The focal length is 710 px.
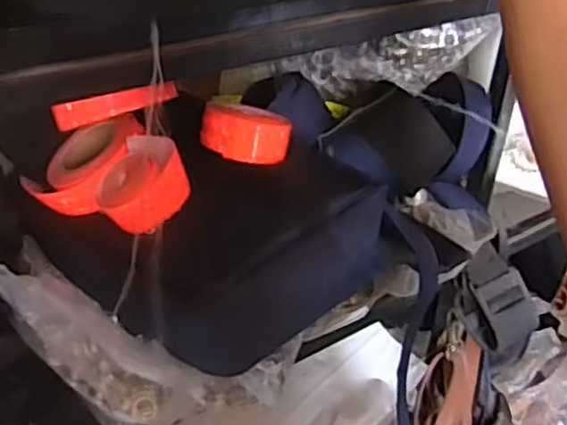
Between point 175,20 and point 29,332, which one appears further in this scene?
point 29,332

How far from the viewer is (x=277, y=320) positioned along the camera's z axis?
1.277 feet

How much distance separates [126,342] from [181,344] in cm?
3.5

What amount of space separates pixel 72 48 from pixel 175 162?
102 mm

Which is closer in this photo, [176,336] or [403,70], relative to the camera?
[176,336]

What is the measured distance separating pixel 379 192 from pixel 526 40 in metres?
0.15

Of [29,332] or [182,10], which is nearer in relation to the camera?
[182,10]

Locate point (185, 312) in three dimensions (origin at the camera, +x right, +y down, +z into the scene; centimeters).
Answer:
(-5.1, 5.2, 36.6)

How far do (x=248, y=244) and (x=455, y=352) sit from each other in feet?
1.26

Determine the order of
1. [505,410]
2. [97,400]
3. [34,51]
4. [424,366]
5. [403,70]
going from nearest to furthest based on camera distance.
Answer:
[34,51], [97,400], [403,70], [424,366], [505,410]

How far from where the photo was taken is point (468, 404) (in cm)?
75.4

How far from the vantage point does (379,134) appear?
0.55 meters

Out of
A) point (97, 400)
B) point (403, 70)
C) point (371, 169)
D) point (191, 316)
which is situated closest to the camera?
point (191, 316)

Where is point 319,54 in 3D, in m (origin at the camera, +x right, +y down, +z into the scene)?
(0.031, -0.135, 0.607)

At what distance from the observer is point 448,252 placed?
1.869 ft

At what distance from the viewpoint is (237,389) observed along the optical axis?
444 millimetres

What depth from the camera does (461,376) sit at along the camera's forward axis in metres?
0.71

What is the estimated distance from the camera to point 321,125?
1.807 feet

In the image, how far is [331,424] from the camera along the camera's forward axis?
66.7 cm

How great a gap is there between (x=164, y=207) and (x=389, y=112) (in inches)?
8.39

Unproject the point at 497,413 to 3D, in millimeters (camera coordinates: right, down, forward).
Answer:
(256, 240, 843)

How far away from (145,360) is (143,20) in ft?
0.59

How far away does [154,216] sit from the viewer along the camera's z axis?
16.40 inches
